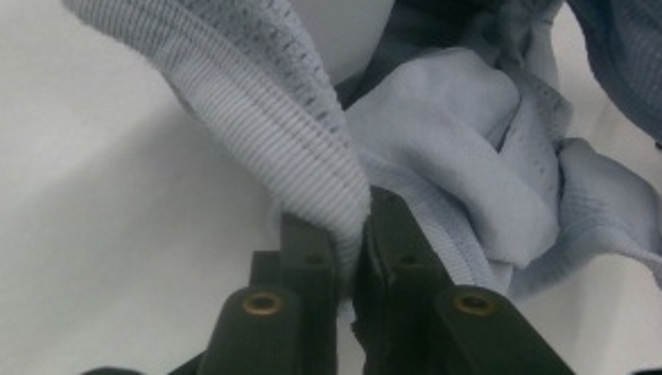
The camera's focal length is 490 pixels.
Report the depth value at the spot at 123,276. 155 millimetres.
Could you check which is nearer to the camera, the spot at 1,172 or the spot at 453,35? The spot at 1,172.
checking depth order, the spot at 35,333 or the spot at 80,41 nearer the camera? The spot at 35,333.
